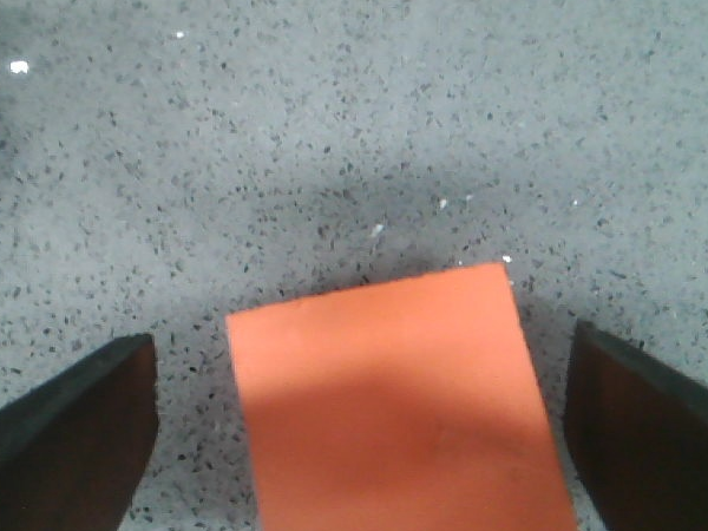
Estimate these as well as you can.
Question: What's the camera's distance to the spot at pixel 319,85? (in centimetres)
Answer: I'd estimate 19.7 centimetres.

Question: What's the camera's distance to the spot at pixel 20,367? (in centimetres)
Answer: I'd estimate 16.6 centimetres.

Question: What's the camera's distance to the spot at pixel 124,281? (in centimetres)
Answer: I'd estimate 17.4 centimetres.

